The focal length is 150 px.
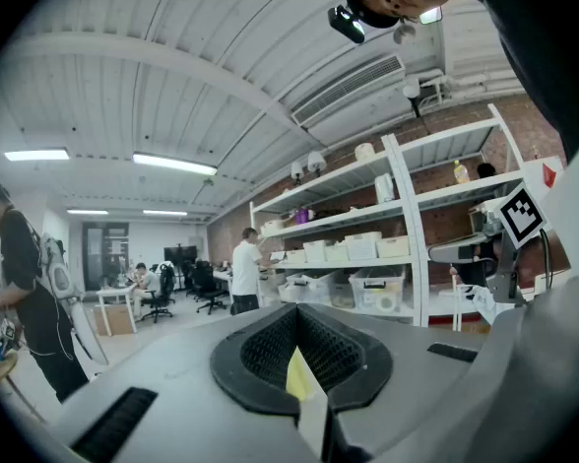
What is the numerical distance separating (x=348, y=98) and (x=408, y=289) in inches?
80.57

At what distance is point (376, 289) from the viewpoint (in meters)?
0.997

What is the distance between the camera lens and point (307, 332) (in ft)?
0.294

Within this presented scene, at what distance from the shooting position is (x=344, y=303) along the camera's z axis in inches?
48.48

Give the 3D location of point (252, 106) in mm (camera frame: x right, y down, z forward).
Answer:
(-446, -1483, 1434)

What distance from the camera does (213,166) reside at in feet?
6.519

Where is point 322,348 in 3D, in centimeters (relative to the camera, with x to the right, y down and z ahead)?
(2.0, 7.1, 7.5)

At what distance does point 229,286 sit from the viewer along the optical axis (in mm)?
3033

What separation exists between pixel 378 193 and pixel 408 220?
340 mm

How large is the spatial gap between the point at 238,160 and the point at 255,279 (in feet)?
6.908

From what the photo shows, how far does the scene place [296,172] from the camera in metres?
1.720

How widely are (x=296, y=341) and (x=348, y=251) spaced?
1.256 m

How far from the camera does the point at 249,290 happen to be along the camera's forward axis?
5.196 ft

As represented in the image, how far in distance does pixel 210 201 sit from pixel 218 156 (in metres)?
2.307

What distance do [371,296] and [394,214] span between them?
3.175 feet

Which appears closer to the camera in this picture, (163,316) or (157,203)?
(163,316)

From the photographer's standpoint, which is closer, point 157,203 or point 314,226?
point 314,226

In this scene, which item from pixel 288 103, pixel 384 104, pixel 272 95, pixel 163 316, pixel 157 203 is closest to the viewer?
pixel 384 104

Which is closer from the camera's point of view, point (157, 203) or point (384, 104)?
point (384, 104)

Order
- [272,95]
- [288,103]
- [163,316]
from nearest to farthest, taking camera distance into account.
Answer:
1. [272,95]
2. [288,103]
3. [163,316]

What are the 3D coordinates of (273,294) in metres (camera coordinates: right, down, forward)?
(-0.224, 0.859, 1.947)

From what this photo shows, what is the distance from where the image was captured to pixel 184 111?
1.243 meters

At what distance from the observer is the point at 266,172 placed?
309.9cm
